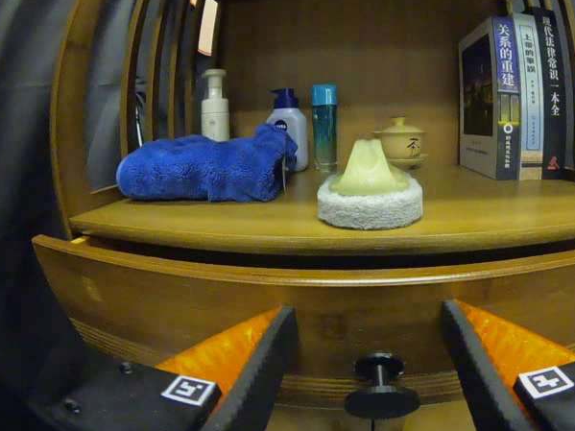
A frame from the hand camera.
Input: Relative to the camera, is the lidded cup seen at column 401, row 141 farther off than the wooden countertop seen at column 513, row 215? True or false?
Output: True.
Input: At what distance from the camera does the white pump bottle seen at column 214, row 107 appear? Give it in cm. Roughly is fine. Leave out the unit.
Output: 47
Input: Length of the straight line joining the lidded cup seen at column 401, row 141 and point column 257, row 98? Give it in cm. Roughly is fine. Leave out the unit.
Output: 29
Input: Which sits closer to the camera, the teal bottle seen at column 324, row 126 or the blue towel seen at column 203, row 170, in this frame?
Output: blue towel
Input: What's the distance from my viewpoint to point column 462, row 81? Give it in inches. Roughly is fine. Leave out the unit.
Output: 16
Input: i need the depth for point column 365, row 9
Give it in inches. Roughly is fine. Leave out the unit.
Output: 17
